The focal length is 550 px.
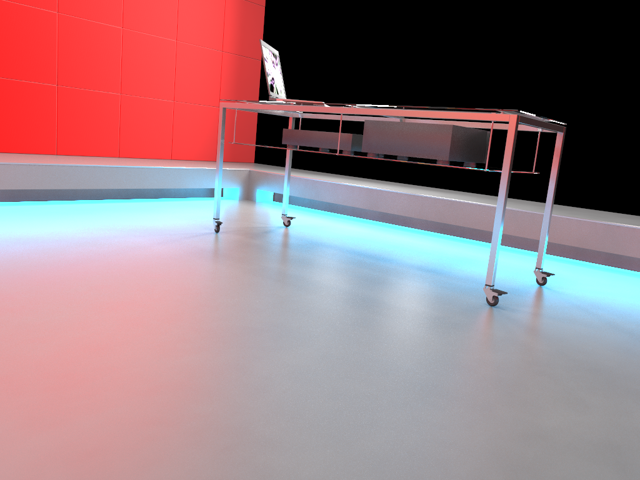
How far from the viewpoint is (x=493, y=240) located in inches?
77.3

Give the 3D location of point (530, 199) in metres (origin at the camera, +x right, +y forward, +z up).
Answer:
(1.47, 3.87, 0.28)

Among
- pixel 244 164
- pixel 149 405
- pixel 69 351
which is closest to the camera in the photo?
pixel 149 405

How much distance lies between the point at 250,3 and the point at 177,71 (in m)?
1.07

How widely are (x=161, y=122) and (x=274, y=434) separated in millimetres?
4150

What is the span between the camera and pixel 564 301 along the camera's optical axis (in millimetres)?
2158

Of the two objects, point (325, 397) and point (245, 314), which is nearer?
point (325, 397)

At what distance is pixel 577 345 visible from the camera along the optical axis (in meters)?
1.65

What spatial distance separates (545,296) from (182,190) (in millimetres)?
2915

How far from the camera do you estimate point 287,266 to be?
2.32 metres

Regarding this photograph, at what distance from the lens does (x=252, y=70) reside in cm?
538

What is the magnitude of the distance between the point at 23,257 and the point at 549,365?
1.84m

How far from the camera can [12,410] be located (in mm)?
998

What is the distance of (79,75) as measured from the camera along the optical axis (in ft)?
13.5

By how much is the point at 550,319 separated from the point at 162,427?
1.41 m

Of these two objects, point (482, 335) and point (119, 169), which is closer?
point (482, 335)

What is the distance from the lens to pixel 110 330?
1.43 metres

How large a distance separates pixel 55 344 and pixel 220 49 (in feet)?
13.9

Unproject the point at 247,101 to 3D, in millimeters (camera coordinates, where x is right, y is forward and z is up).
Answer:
(-354, 2718, 679)

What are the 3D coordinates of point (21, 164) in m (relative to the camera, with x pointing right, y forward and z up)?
(-1.70, 3.16, 0.43)

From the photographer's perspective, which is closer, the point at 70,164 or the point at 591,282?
the point at 591,282

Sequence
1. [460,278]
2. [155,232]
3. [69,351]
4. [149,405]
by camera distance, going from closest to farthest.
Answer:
[149,405], [69,351], [460,278], [155,232]

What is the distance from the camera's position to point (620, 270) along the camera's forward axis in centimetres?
292
